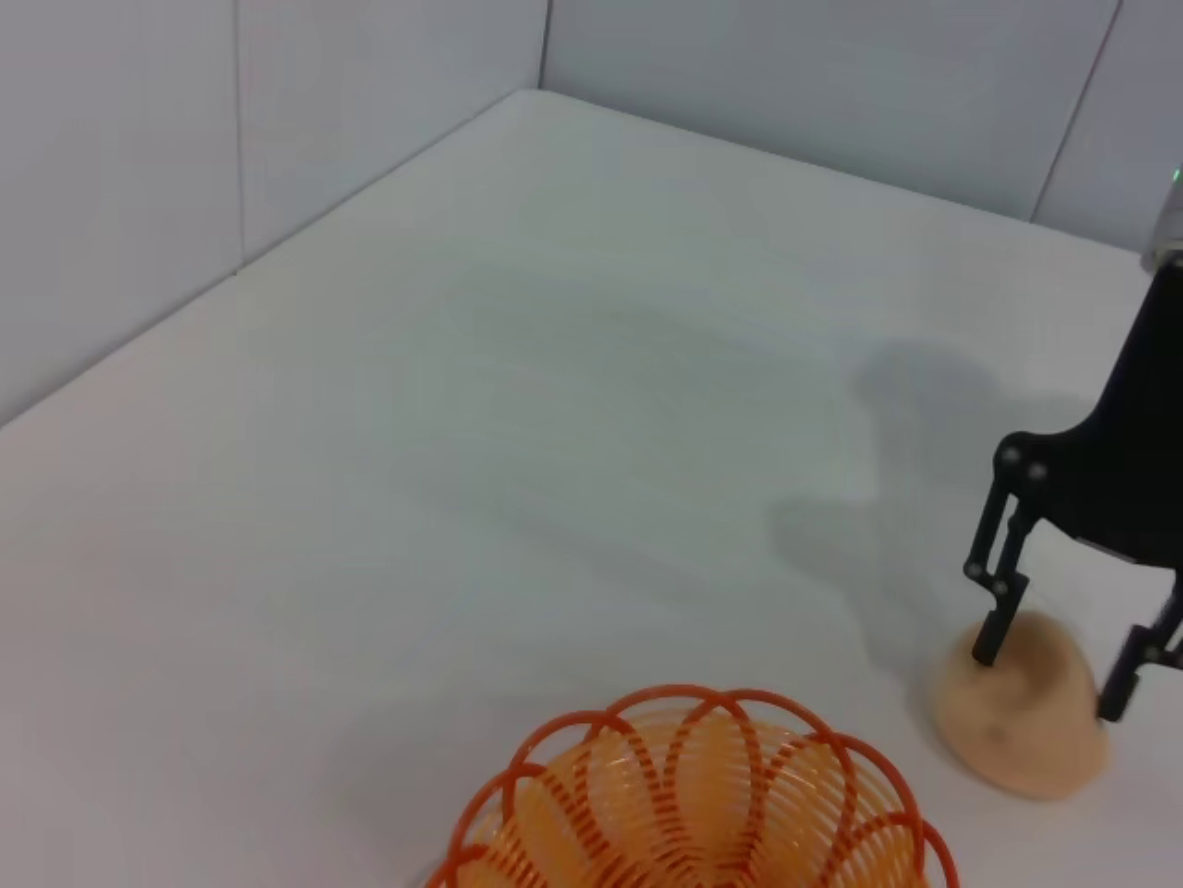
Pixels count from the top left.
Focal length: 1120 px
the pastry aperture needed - 2.2 in
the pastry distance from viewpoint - 15.4 in
